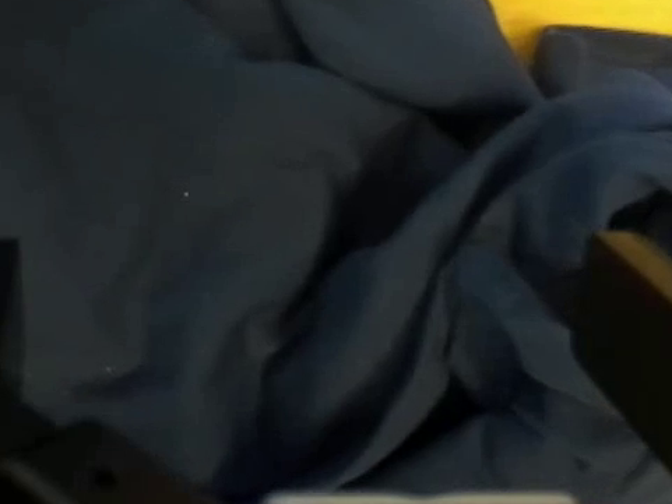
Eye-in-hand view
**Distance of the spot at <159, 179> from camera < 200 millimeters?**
Nope

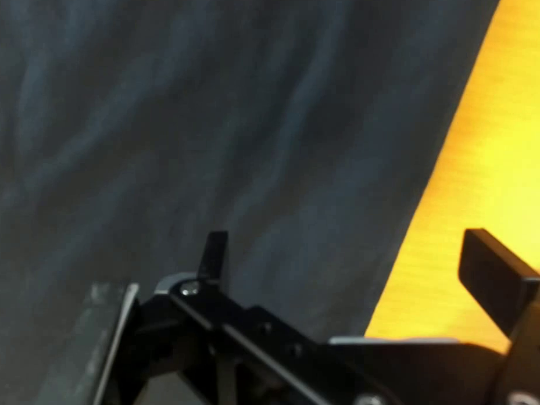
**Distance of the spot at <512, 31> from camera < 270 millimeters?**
Yep

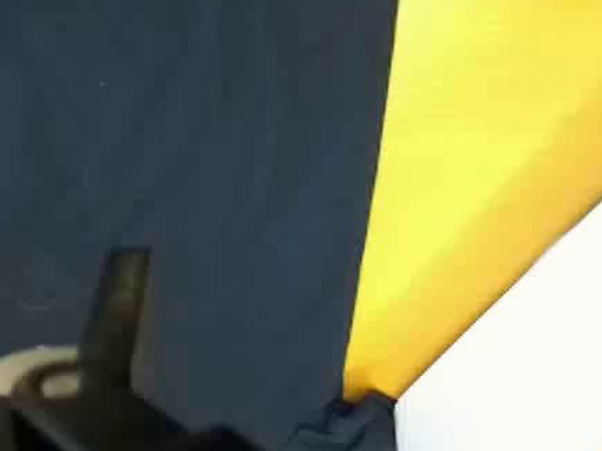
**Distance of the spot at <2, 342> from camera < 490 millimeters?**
Nope

